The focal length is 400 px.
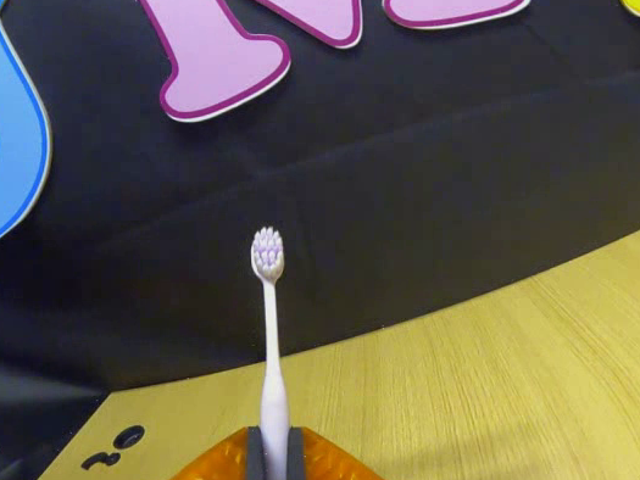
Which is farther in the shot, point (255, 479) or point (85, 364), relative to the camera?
point (85, 364)

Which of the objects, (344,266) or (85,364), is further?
(85,364)

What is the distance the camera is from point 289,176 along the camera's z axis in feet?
1.158

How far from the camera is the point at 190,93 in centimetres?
30.0

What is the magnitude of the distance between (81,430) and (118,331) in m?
0.234

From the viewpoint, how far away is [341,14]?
277 millimetres

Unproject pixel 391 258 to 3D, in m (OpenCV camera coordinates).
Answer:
(0.077, 0.022, 0.413)

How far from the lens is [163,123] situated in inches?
12.33

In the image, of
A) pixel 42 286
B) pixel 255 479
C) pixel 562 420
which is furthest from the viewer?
pixel 42 286

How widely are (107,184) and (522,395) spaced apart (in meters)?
0.441

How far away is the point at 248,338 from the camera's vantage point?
0.472 m

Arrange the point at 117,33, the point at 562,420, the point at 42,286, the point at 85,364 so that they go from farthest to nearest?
the point at 85,364
the point at 42,286
the point at 117,33
the point at 562,420

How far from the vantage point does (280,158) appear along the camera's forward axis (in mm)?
343

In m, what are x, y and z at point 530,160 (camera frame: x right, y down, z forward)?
(0.219, -0.094, 0.355)

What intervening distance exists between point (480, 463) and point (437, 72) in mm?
362

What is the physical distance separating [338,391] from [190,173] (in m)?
0.296

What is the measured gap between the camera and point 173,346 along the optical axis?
1.544 ft

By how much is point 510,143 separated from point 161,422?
55.8 cm

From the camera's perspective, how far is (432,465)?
0.251 m

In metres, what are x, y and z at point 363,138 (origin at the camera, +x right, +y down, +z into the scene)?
(0.041, -0.103, 0.339)

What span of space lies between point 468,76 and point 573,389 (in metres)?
0.317

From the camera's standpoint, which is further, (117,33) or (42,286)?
(42,286)

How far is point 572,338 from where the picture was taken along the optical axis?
314 millimetres
